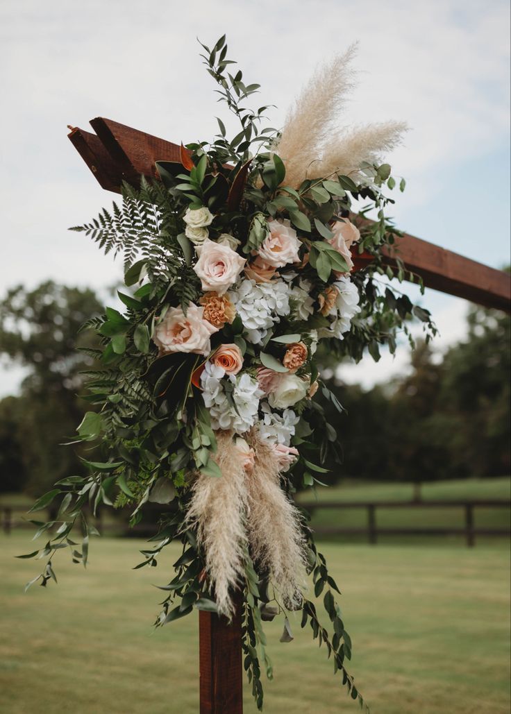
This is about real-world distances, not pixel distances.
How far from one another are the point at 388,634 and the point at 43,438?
17049mm

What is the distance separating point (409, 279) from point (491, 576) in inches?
234

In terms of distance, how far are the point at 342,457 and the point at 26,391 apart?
65.7 feet

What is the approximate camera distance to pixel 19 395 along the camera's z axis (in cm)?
2164

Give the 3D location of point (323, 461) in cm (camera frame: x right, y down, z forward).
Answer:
(22, 35, 212)

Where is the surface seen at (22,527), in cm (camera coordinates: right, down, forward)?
(-654, 478, 1798)

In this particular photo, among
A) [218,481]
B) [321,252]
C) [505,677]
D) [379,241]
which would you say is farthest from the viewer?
[505,677]

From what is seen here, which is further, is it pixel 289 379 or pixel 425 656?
pixel 425 656

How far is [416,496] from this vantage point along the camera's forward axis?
21.4 m

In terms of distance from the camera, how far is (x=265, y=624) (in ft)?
17.5

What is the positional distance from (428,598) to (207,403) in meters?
5.68

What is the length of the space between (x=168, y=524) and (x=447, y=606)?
525cm

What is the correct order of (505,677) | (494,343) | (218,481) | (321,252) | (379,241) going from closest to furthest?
1. (218,481)
2. (321,252)
3. (379,241)
4. (505,677)
5. (494,343)

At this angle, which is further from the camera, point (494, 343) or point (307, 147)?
point (494, 343)

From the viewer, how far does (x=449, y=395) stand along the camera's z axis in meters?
18.8

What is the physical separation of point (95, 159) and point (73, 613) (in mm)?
5310

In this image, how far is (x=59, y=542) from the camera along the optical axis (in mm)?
1695

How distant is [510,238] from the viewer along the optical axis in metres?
4.62

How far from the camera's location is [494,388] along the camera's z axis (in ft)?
57.6

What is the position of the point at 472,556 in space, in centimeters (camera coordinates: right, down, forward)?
(322, 295, 949)

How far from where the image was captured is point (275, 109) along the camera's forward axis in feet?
6.62

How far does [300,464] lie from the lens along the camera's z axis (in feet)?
6.28
